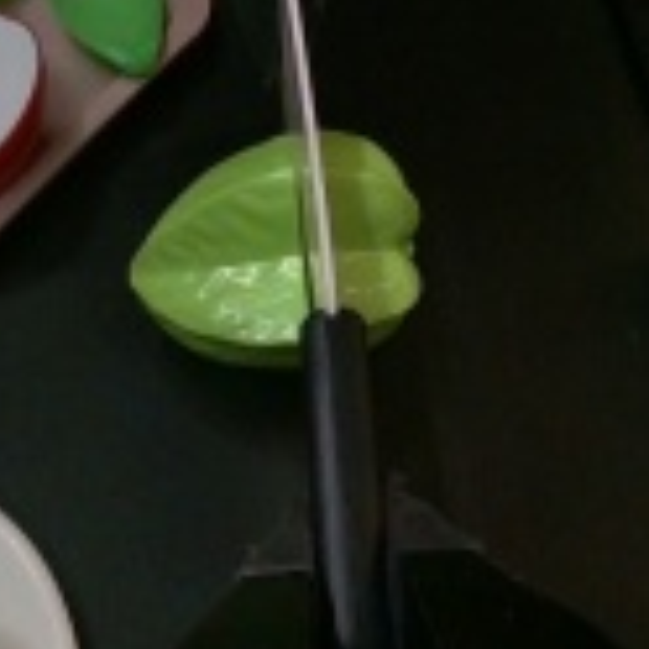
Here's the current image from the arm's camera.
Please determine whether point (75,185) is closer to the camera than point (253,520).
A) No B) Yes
A)
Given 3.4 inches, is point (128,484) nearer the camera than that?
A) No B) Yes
A)
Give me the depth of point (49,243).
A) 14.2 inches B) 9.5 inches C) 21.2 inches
B)
